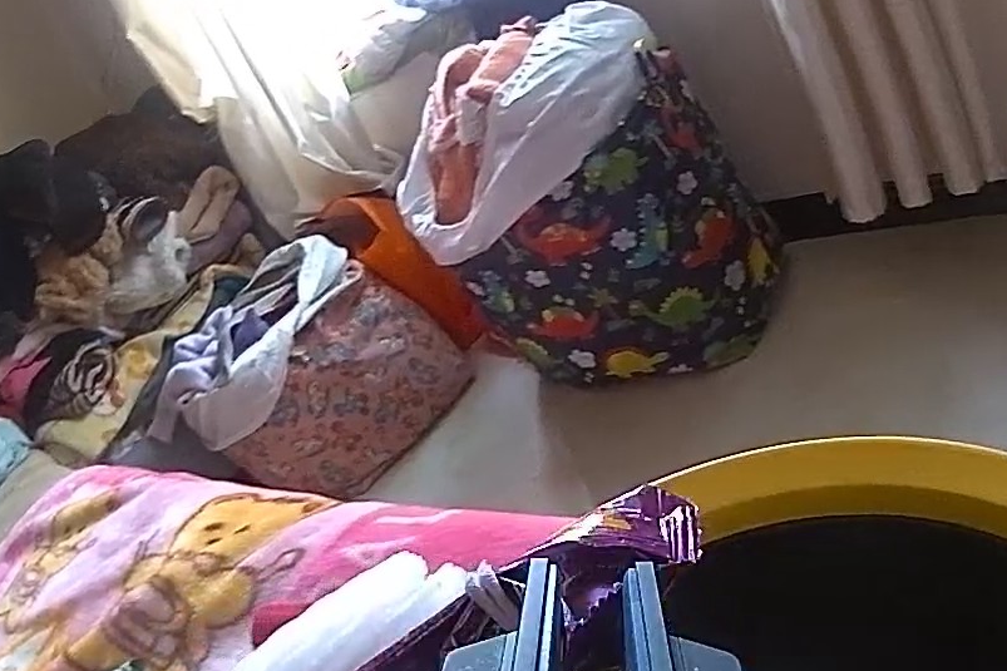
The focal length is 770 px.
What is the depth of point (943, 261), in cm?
121.7
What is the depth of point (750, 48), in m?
1.22
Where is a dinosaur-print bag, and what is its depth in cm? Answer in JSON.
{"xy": [641, 265], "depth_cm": 117.2}
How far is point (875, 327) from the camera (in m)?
1.19
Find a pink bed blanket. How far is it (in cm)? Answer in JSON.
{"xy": [167, 571], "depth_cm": 46.3}
